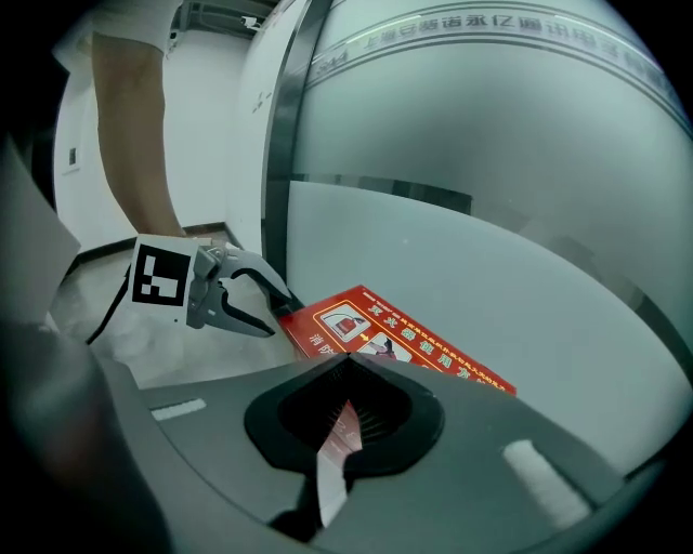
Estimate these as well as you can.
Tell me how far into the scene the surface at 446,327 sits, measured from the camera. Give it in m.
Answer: around 0.347 m
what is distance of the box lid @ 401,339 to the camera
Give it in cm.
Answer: around 23.7 cm
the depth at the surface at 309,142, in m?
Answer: around 0.558 m
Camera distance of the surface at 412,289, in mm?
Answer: around 400 mm
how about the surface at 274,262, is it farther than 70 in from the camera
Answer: nope
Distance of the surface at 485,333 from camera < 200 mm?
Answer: nope
